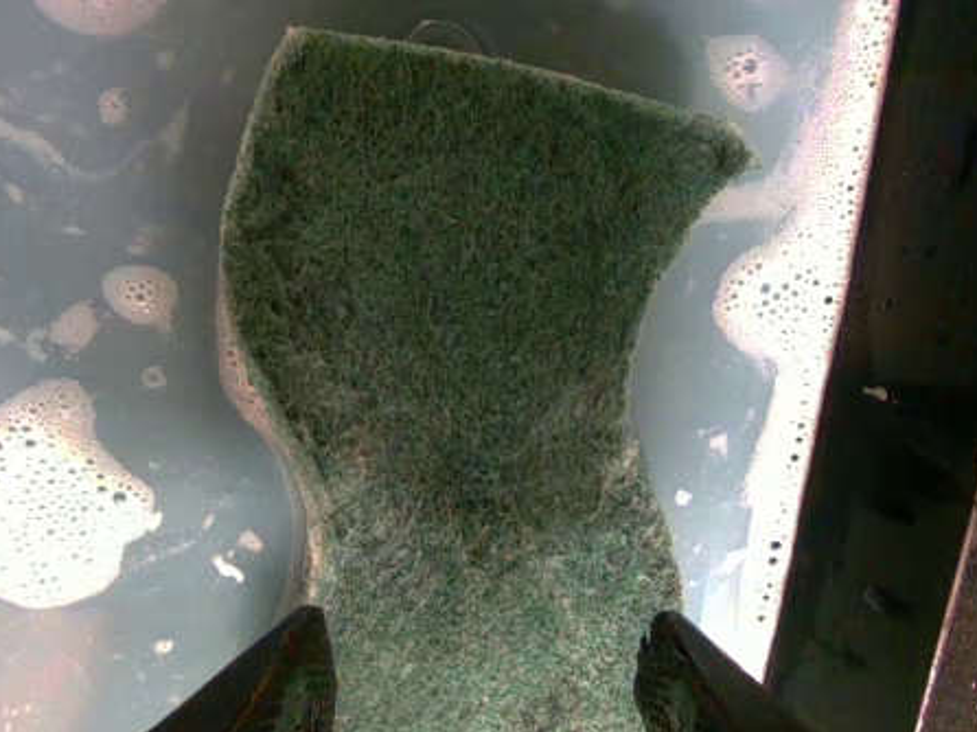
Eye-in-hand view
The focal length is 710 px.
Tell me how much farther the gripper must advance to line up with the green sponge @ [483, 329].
~2.6 centimeters

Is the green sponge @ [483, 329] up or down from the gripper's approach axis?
up

